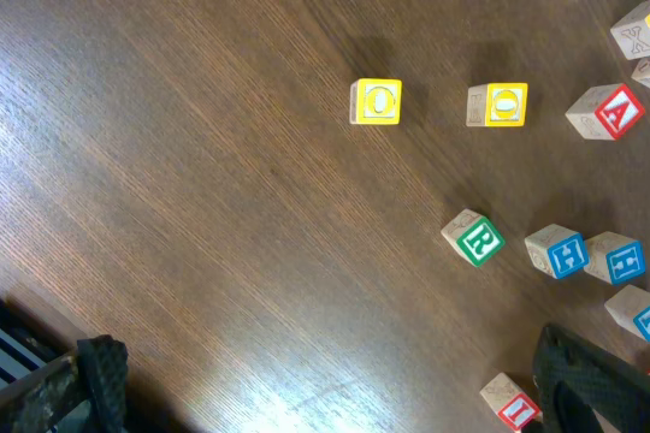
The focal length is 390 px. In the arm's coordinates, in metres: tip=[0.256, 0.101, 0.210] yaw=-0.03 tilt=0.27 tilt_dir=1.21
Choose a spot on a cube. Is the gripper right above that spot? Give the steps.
Cube: pixel (498, 98)
Where the gripper would land: (292, 203)
Error right in the image ≈ 0.147 m
Error up in the image ≈ 0.081 m
Image right, in the arm's axes = (cos(yaw), sin(yaw)) = (cos(-0.03), sin(-0.03)) = (1.000, -0.030)
Image up, in the arm's axes = (-sin(yaw), cos(yaw)) = (0.030, 1.000)
Move = error right · image right + error up · image up = 0.147 · (1.000, -0.030) + 0.081 · (0.030, 1.000) = (0.149, 0.077) m
Goal = tip + move = (0.256, 0.101) + (0.149, 0.077) = (0.405, 0.178) m
Distance to move = √(0.149² + 0.077²) = 0.168 m
Lined up (within 0.02 m)? 0.168 ≥ 0.02, so no
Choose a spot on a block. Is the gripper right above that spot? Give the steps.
Block: pixel (639, 312)
Where the gripper would land: (292, 203)
Error right in the image ≈ 0.294 m
Error up in the image ≈ -0.091 m
Image right, in the arm's axes = (cos(yaw), sin(yaw)) = (cos(-0.03), sin(-0.03)) = (1.000, -0.030)
Image up, in the arm's axes = (-sin(yaw), cos(yaw)) = (0.030, 1.000)
Move = error right · image right + error up · image up = 0.294 · (1.000, -0.030) + (-0.091) · (0.030, 1.000) = (0.291, -0.100) m
Goal = tip + move = (0.256, 0.101) + (0.291, -0.100) = (0.547, 0.001) m
Distance to move = √(0.291² + (-0.100)²) = 0.308 m
Lined up (within 0.02 m)? 0.308 ≥ 0.02, so no
